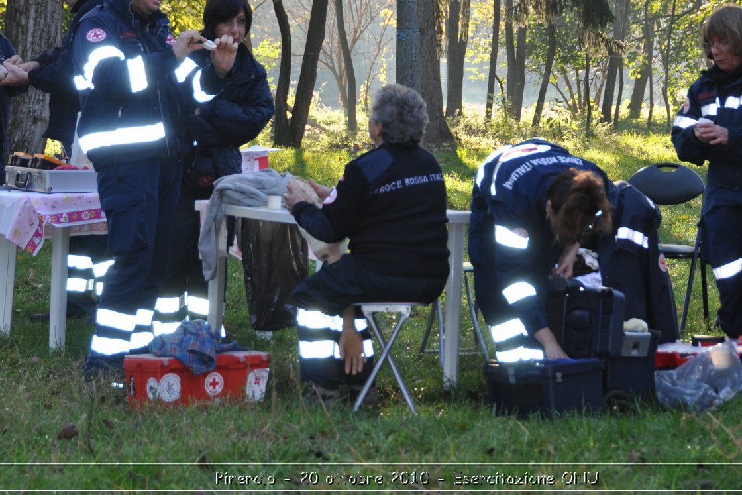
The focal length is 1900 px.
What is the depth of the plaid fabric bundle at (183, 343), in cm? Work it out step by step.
Edges: (148, 345), (217, 345)
Real span ≈ 32.1 cm
Span in the image = 217 − 148 = 69 px
Distance from the camera = focal length × real span ÷ span in the image = 1900 × 32.1 ÷ 69 = 883.9 cm
